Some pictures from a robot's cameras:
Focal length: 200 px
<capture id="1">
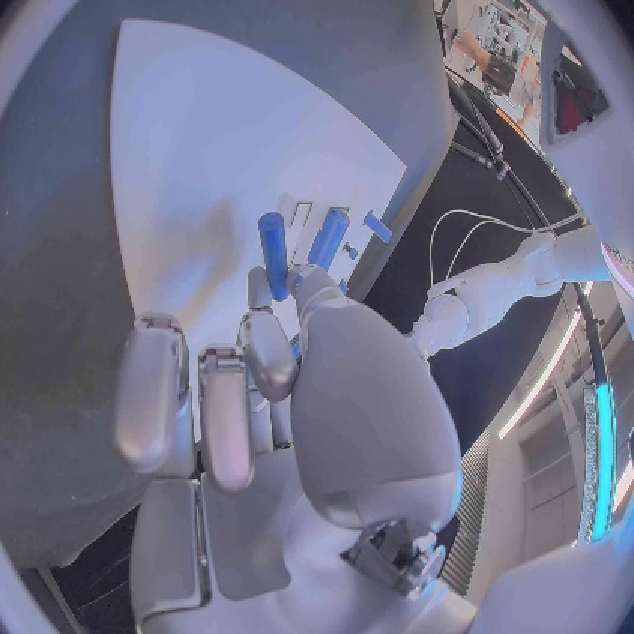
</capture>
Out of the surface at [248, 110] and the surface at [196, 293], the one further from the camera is the surface at [196, 293].
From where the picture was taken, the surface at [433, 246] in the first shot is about 26.1 inches away.
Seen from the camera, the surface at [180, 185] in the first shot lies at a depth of 3.0 inches.
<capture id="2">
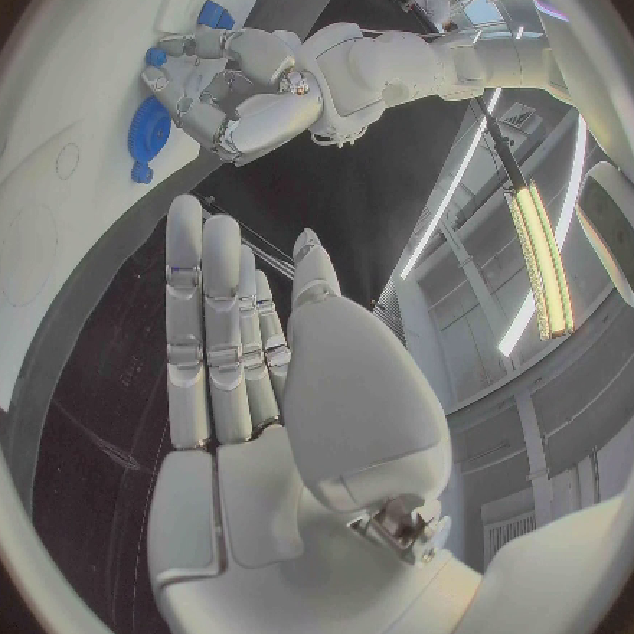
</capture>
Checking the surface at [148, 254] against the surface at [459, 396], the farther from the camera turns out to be the surface at [459, 396].
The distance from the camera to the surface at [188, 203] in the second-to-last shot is 3.4 inches.
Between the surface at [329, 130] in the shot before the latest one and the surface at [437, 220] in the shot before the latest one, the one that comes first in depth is the surface at [329, 130] in the shot before the latest one.
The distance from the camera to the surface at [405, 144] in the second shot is 29.6 inches.
